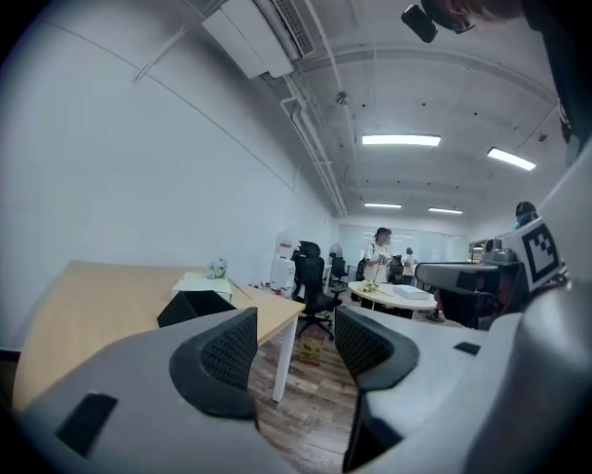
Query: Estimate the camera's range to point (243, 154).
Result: Somewhere near 153 centimetres.
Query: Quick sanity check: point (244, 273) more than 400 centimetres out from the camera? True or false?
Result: false
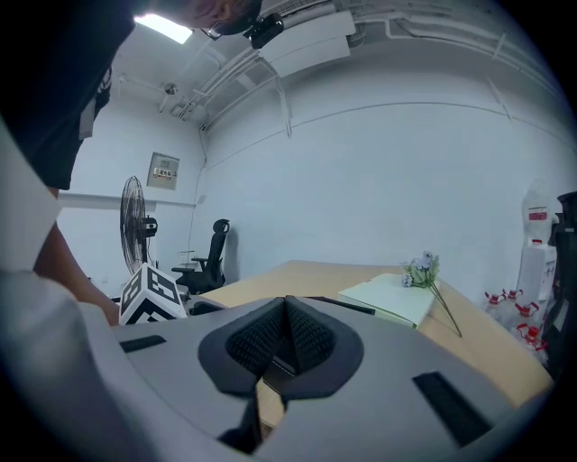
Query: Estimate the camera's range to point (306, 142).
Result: Somewhere near 118 centimetres.
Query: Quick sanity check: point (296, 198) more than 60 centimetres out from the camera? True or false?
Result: true
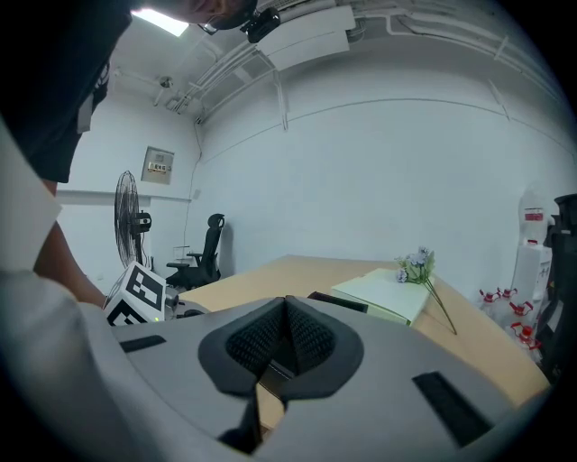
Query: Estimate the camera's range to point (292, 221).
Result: Somewhere near 123 centimetres.
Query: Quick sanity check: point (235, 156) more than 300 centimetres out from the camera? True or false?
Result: false
